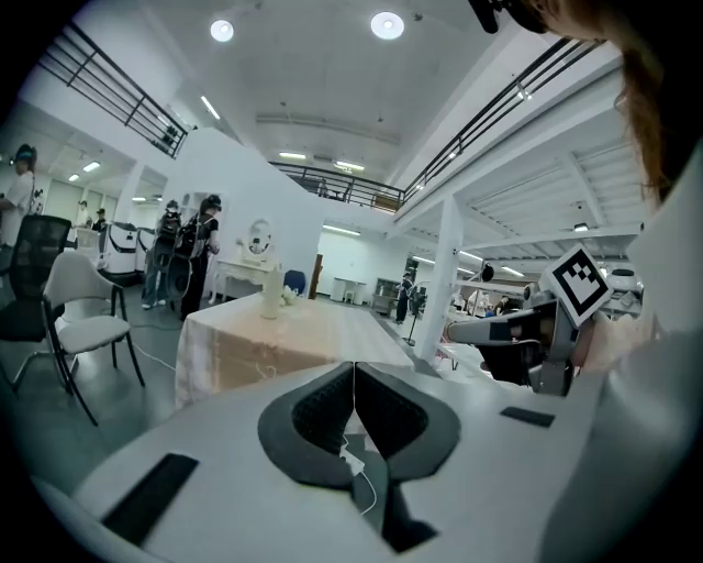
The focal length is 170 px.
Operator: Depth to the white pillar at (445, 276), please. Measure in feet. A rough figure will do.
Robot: The white pillar at (445, 276) sits 6 feet from the camera.
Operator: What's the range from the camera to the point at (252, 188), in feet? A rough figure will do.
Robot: The picture puts the point at (252, 188) at a depth of 8 feet.
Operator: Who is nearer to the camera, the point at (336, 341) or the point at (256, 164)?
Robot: Of the point at (336, 341) and the point at (256, 164), the camera is closer to the point at (336, 341).
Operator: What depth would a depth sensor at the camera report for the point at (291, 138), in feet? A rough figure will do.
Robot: In camera coordinates, the point at (291, 138) has a depth of 18 feet.
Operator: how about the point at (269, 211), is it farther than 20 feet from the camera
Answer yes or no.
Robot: No
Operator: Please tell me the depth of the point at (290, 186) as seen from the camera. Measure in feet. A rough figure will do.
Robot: The range from the camera to the point at (290, 186) is 9 feet.
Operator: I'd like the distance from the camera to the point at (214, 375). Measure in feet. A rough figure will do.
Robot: The depth of the point at (214, 375) is 1 foot.
